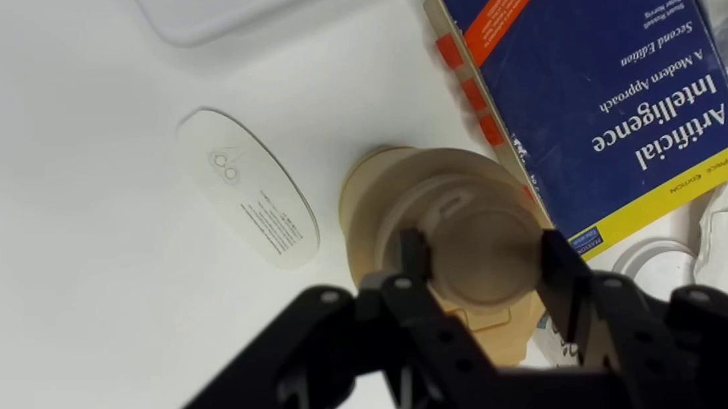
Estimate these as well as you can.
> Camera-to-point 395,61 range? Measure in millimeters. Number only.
398
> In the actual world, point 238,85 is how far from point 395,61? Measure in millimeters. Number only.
128
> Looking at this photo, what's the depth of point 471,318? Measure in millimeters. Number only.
171
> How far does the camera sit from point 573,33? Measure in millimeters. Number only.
362
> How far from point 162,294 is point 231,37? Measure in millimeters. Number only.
219
